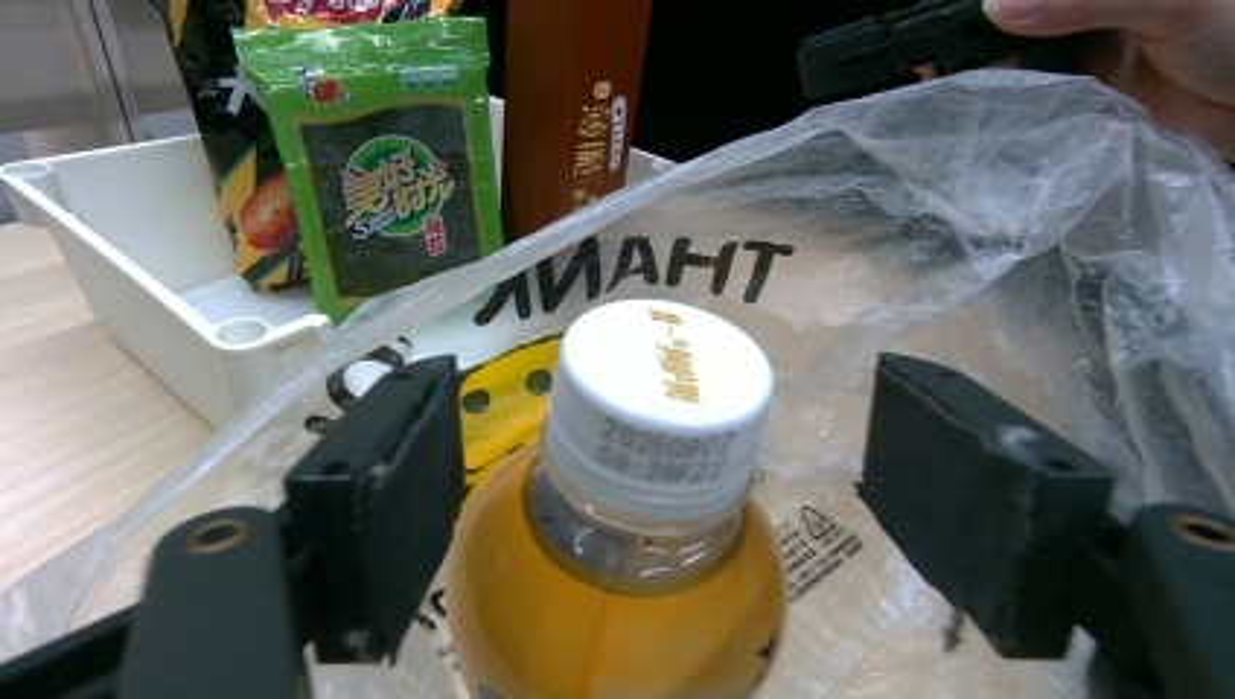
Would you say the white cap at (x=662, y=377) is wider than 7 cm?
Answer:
nope
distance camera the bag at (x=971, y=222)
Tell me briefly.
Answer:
Close to 21.7 cm.
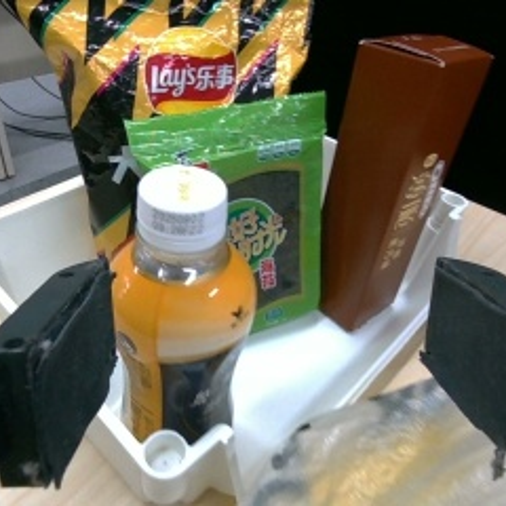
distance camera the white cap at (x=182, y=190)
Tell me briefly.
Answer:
Close to 15.1 cm.
